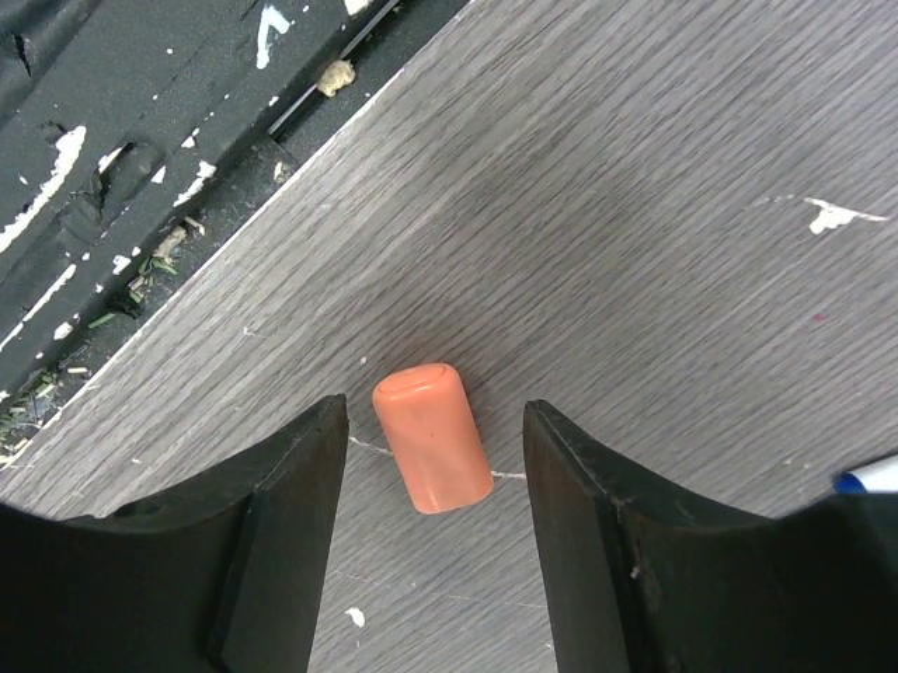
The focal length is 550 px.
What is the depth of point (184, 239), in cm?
15.2
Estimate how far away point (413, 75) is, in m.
0.126
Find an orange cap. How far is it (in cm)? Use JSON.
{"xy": [432, 442], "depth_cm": 14.3}
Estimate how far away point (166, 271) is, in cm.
15.8
